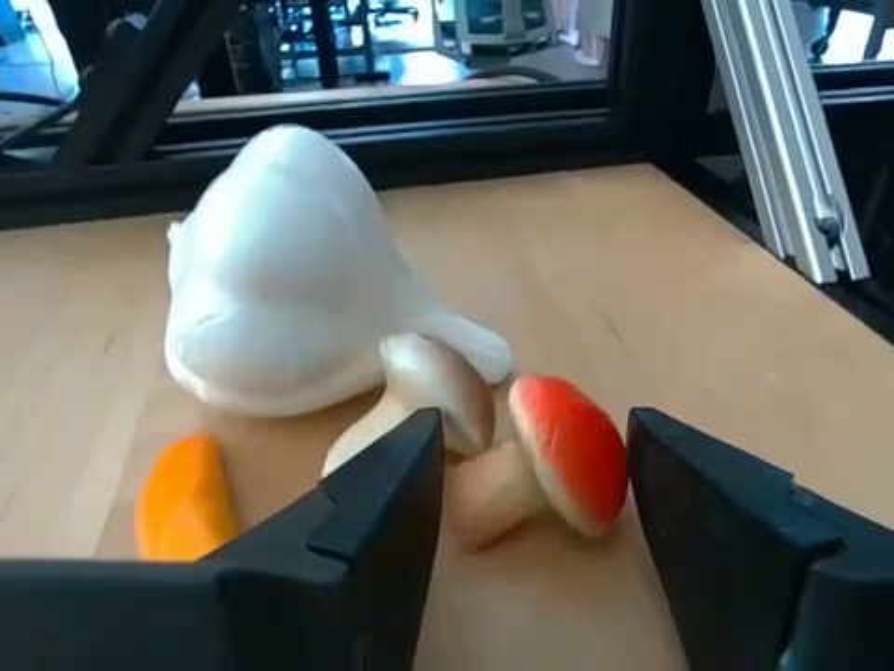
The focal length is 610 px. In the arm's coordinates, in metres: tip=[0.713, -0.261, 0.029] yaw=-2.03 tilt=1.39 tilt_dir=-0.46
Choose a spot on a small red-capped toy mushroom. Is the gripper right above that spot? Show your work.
Small red-capped toy mushroom: pixel (537, 465)
Going straight down, the gripper lands at: (537, 447)
Offset right in the picture ≈ -0.001 m
Offset up in the picture ≈ -0.011 m
Picture right, in the arm's axes = (cos(yaw), sin(yaw)) = (cos(-2.03), sin(-2.03)) = (-0.443, -0.896)
Picture up, in the arm's axes = (-sin(yaw), cos(yaw)) = (0.896, -0.443)
Move = offset right × picture right + offset up × picture up = -0.001 × (-0.443, -0.896) + (-0.011) × (0.896, -0.443) = (-0.009, 0.006) m
Target = tip + move = (0.713, -0.261) + (-0.009, 0.006) = (0.704, -0.255) m
Length of the move = √((-0.009)² + 0.006²) = 0.011 m
Lined up (within 0.02 m)? 0.011 < 0.02, so yes
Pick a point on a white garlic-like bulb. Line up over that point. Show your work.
White garlic-like bulb: pixel (293, 280)
Going straight down, the gripper lands at: (537, 447)
Offset right in the picture ≈ -0.044 m
Offset up in the picture ≈ 0.017 m
Picture right, in the arm's axes = (cos(yaw), sin(yaw)) = (cos(-2.03), sin(-2.03)) = (-0.443, -0.896)
Picture up, in the arm's axes = (-sin(yaw), cos(yaw)) = (0.896, -0.443)
Move = offset right × picture right + offset up × picture up = -0.044 × (-0.443, -0.896) + 0.017 × (0.896, -0.443) = (0.035, 0.032) m
Target = tip + move = (0.713, -0.261) + (0.035, 0.032) = (0.748, -0.229) m
Length of the move = √(0.035² + 0.032²) = 0.047 m
Lined up before moving (within 0.02 m)? 0.047 ≥ 0.02, so no
